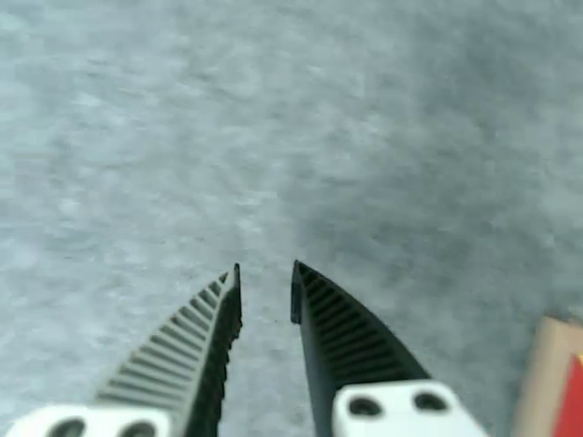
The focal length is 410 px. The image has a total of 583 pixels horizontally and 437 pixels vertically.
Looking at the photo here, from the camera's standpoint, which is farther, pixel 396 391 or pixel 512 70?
pixel 512 70

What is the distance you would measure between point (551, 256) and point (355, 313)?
117 millimetres

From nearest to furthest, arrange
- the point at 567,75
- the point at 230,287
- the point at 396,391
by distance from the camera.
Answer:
the point at 396,391, the point at 230,287, the point at 567,75

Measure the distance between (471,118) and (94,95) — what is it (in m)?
0.159

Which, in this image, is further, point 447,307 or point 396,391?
point 447,307

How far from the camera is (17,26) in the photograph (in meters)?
0.174

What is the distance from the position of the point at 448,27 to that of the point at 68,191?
0.174 metres

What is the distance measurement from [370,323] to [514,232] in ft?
0.350

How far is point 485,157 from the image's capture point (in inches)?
6.80

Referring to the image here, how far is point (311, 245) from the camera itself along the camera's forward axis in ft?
0.573

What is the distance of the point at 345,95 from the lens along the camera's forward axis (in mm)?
172

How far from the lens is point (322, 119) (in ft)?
0.567

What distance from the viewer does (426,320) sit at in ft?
0.576

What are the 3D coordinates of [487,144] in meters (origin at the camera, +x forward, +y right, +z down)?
(0.173, 0.082, -0.032)

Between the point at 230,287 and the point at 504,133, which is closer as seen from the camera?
the point at 230,287

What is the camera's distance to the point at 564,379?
0.168 meters

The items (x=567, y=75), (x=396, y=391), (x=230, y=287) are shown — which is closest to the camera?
(x=396, y=391)

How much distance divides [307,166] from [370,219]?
0.115 ft

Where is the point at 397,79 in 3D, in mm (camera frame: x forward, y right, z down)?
(172, 45, -59)

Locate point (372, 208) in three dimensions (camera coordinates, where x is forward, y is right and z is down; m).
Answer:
(0.173, 0.034, -0.005)

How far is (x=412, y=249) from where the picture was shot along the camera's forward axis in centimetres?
17.4

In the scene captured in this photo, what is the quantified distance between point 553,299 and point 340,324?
123 millimetres

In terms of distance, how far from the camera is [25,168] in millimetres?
177
